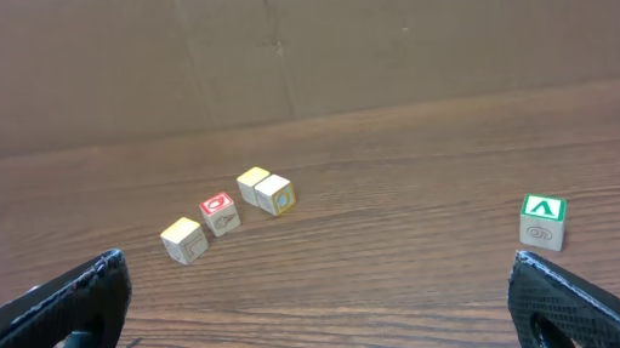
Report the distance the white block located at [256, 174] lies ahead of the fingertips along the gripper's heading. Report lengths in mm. about 323 mm
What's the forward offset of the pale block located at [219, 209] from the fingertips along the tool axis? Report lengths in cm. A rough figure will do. about 27 cm
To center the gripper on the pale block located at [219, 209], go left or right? left
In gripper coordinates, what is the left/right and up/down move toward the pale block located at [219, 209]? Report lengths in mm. left by 104 mm, then down by 177 mm
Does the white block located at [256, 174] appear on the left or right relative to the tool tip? left
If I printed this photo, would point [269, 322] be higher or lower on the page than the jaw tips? lower
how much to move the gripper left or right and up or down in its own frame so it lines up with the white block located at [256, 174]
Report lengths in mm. left by 72 mm, then down by 168 mm
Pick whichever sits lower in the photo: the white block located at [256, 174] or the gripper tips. the gripper tips
